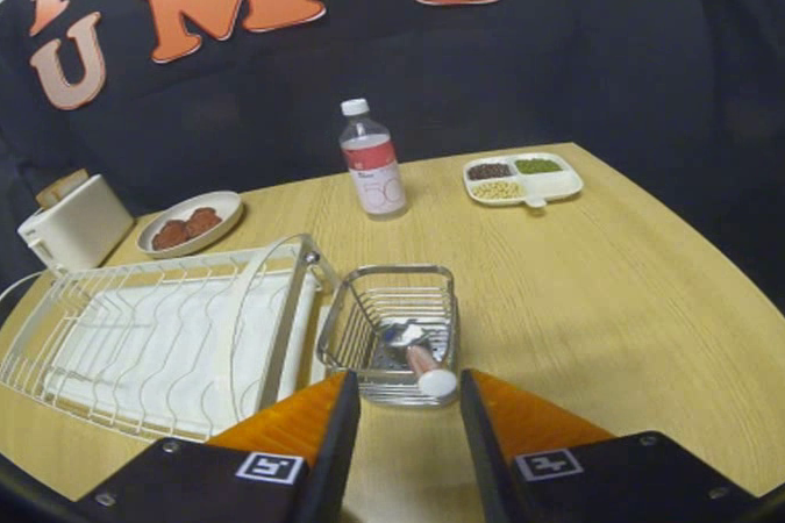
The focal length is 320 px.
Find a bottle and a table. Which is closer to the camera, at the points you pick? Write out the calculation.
Bottle: at (372, 160), depth ≈ 39.5 cm
Table: at (630, 327), depth ≈ 22.3 cm
Comparison: 22.3 < 39.5
Closer: table
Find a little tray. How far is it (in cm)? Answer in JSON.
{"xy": [523, 179], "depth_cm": 45.4}
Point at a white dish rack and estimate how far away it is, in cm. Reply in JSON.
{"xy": [164, 337], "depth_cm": 28.8}
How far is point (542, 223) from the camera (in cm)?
37.6
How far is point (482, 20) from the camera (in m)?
0.46
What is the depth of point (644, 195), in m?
0.38
